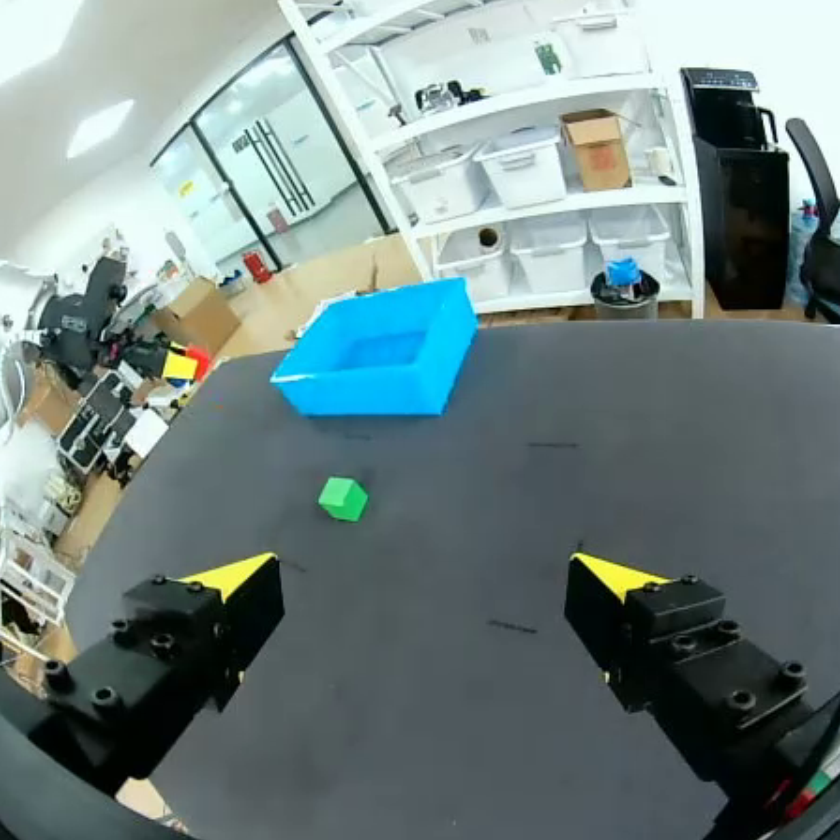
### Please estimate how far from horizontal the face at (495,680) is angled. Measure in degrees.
0

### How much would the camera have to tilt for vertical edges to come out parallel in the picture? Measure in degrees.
41

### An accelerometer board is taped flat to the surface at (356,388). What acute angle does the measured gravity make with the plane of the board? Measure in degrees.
0

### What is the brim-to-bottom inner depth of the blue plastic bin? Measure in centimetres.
7.0

